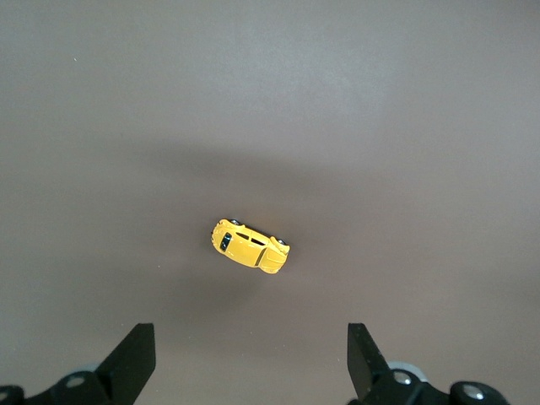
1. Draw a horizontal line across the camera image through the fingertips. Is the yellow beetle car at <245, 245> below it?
No.
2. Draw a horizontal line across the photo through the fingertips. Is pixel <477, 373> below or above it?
Below.
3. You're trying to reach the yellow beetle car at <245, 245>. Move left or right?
Left.
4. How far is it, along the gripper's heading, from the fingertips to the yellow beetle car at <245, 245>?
25.6 cm.
